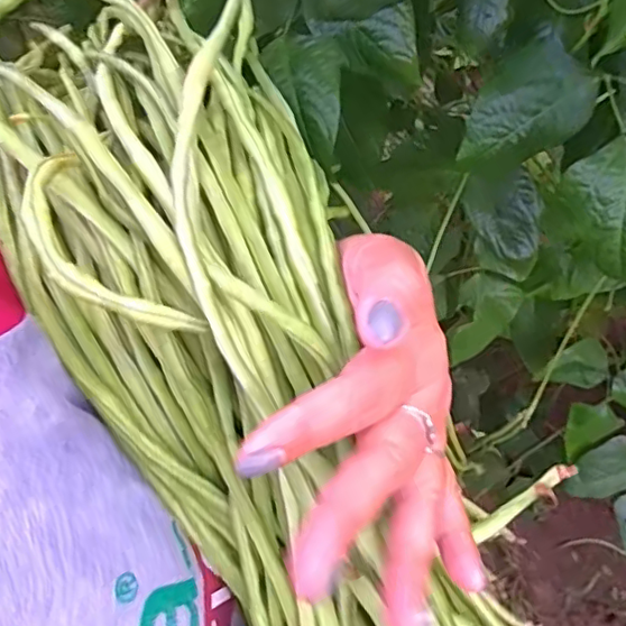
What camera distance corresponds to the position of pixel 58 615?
234 mm

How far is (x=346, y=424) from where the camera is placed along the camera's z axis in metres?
0.219

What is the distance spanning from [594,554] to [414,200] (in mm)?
883

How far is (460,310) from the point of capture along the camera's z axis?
67.4cm

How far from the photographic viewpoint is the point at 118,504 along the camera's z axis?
27.2 cm

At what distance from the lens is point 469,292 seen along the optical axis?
667mm

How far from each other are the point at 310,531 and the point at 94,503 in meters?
0.102

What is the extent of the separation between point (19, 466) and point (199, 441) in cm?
7.0

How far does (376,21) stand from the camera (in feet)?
1.314

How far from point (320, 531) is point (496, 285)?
50.4cm

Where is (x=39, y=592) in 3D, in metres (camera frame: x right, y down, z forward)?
(-0.090, 0.093, 0.230)

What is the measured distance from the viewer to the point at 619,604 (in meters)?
1.143

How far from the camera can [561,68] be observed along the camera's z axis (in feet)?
1.294

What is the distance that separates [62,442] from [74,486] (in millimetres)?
18

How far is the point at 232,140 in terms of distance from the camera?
29.1 centimetres

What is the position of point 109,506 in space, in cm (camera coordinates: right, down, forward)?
(-7.9, 7.6, 26.7)

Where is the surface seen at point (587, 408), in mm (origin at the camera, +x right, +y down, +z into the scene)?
(356, 122, 787)

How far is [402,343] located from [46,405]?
14.0 centimetres
